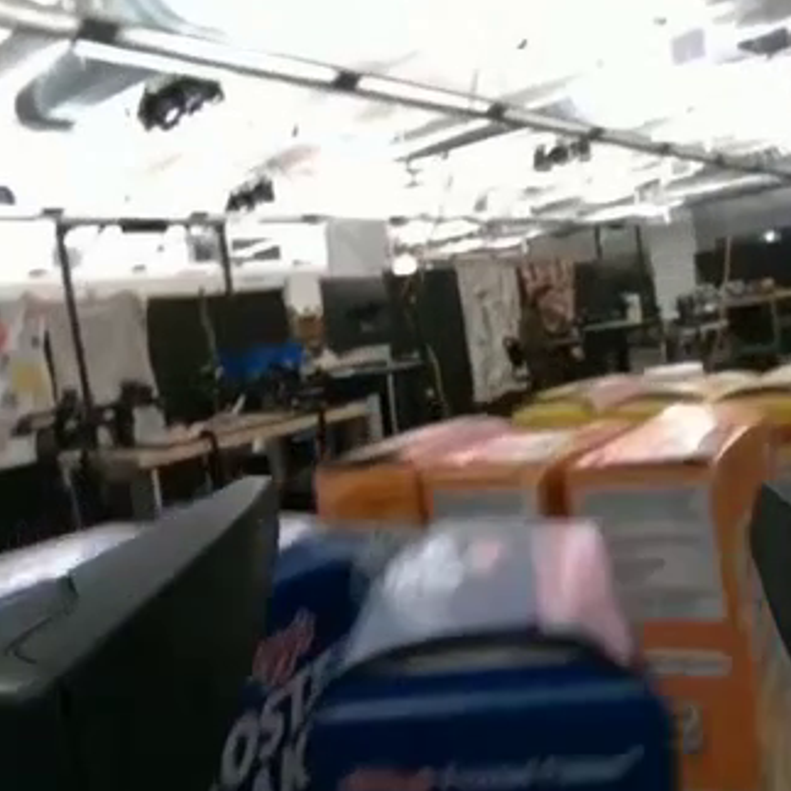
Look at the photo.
* **camera-to-orange box seen at x=368, y=481 distance:** 25.4 centimetres.
* **fingertip-to-orange box seen at x=368, y=481 lateral offset:** 3.8 centimetres left.
* **Image up/down needed from the gripper axis for the foremost blue box seen at x=488, y=713:** Down.
* **end effector lateral offset to the foremost blue box seen at x=488, y=713:** 0.6 centimetres left.
